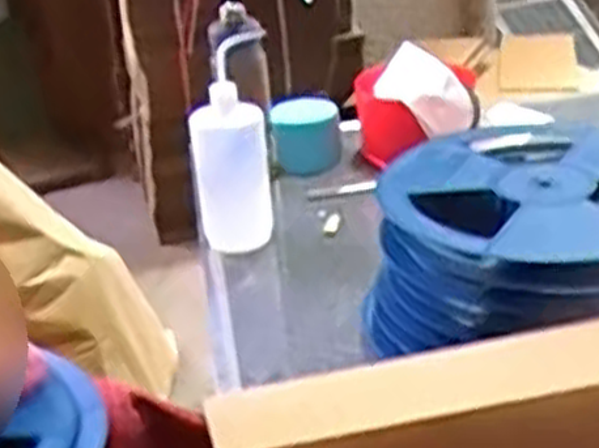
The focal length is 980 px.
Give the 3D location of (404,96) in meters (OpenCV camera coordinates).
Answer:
(0.153, -0.186, 1.445)

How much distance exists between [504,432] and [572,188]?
1.426ft

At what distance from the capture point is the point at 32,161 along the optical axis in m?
2.511

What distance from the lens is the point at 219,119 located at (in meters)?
1.243

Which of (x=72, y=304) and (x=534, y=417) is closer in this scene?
(x=534, y=417)

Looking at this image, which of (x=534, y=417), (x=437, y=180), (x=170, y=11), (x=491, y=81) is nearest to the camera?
(x=534, y=417)

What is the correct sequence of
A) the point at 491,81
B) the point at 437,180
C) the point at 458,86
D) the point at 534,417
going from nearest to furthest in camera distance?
the point at 534,417 < the point at 437,180 < the point at 458,86 < the point at 491,81

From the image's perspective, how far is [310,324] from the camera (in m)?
1.101

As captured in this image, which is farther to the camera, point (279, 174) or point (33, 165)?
point (33, 165)

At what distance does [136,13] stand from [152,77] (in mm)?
162

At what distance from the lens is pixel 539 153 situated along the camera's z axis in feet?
3.587

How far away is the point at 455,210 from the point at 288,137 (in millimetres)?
547

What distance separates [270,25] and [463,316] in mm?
1548

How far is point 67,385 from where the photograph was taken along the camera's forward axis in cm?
99.6

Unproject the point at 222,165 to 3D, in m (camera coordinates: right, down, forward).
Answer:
(-0.097, -0.075, 1.254)

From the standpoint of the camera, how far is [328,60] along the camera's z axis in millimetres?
2420

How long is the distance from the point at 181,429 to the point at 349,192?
449mm

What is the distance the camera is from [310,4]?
2.258m

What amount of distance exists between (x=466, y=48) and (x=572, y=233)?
77.27 inches

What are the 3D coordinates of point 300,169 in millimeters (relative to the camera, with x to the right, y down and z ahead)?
(1, -85, 1534)

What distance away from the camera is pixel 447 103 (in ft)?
4.686

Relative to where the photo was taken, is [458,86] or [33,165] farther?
[33,165]

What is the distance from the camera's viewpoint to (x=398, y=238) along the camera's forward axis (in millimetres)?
1019
